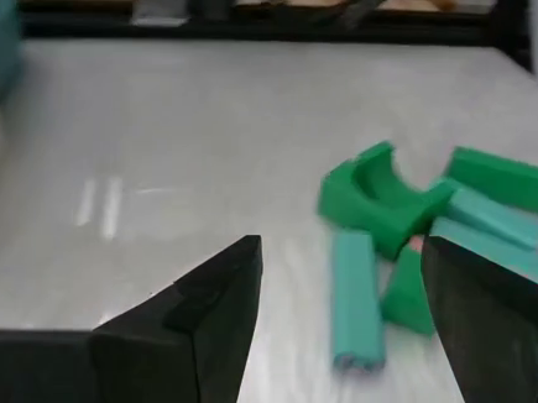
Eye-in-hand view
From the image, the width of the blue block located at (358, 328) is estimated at 1 inch.
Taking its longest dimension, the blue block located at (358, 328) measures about 3 inches.
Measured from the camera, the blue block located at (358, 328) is 8 inches away.
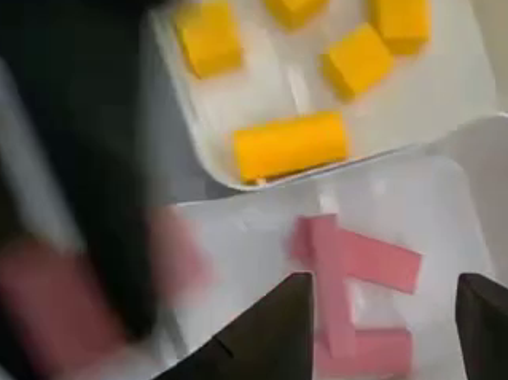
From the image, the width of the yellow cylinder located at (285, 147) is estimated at 1 inch.
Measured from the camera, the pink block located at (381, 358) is 12 inches away.
